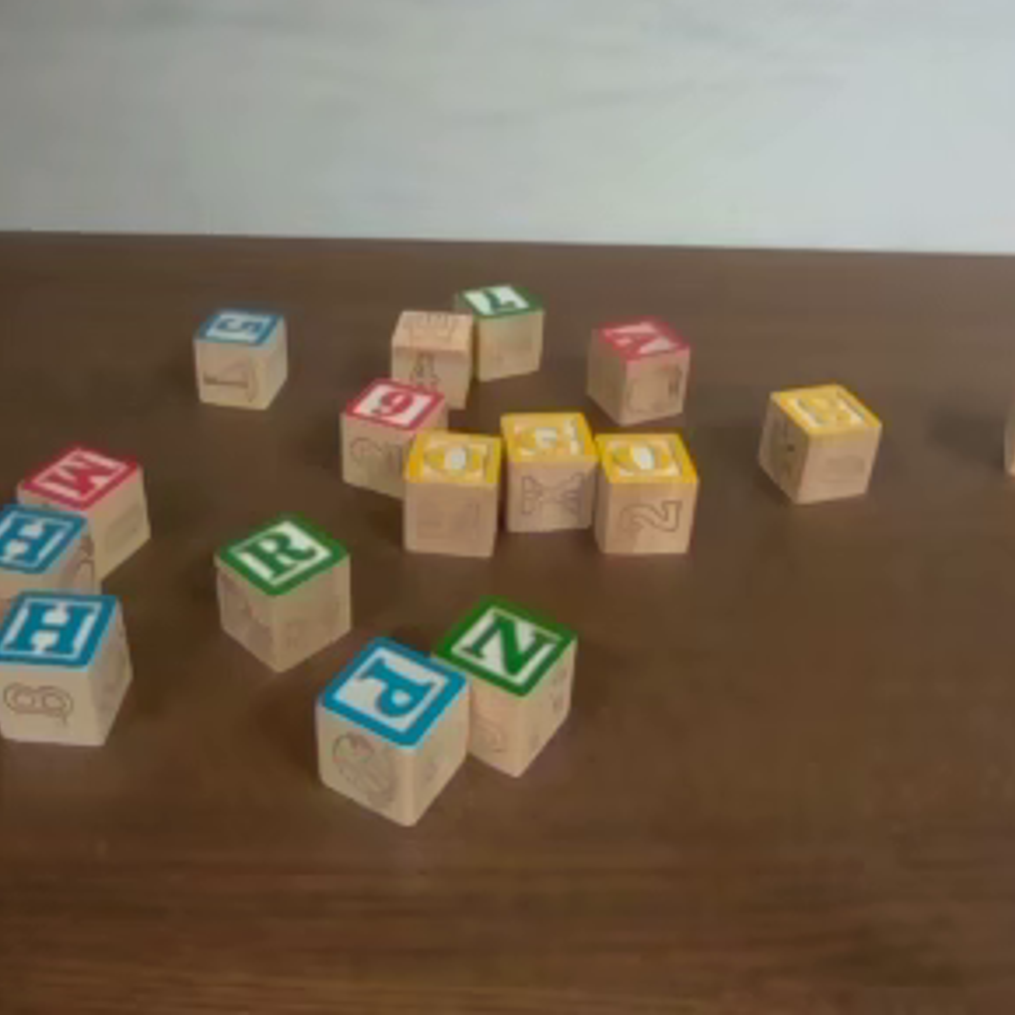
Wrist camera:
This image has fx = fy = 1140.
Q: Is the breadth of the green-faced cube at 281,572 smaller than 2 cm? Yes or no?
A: No
